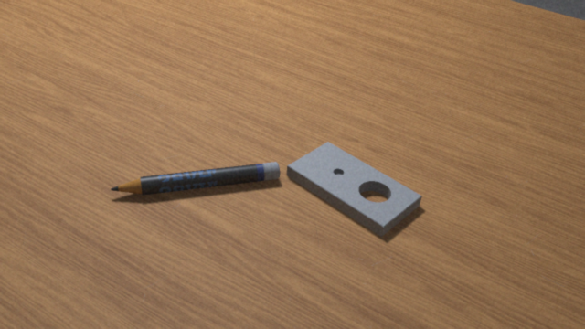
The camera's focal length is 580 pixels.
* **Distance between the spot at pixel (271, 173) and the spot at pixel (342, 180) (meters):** 0.051
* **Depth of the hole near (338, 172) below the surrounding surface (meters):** 0.003
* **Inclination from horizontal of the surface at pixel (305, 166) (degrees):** 0
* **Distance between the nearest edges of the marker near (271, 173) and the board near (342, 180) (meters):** 0.007
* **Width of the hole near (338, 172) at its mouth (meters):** 0.008
